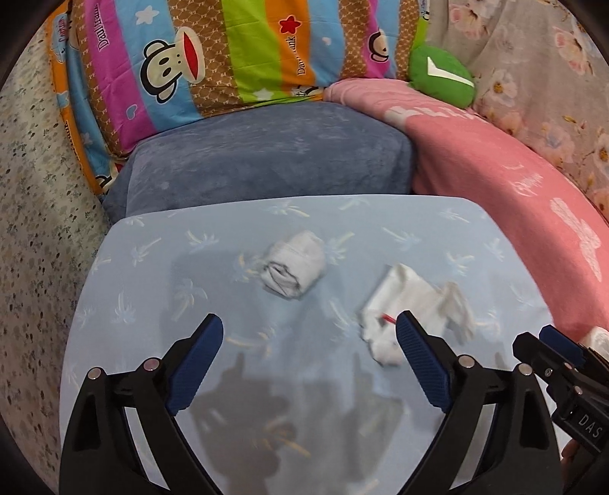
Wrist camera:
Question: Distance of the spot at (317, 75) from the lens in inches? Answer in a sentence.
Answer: The depth of the spot at (317, 75) is 25.5 inches.

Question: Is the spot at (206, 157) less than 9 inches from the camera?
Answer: No.

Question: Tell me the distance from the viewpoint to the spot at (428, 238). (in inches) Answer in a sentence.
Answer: The spot at (428, 238) has a depth from the camera of 10.9 inches.

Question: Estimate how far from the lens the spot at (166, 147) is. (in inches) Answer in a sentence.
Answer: Looking through the camera, the spot at (166, 147) is about 17.7 inches away.

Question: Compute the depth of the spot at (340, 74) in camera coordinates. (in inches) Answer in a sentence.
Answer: The image puts the spot at (340, 74) at a depth of 26.9 inches.

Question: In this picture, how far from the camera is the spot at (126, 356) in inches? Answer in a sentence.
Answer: The scene depth at the spot at (126, 356) is 6.5 inches.

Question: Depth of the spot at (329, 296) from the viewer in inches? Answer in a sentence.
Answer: In this image, the depth of the spot at (329, 296) is roughly 8.8 inches.

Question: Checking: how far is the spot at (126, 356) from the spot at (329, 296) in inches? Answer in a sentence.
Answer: A string stretched from the spot at (126, 356) to the spot at (329, 296) would measure 8.8 inches.

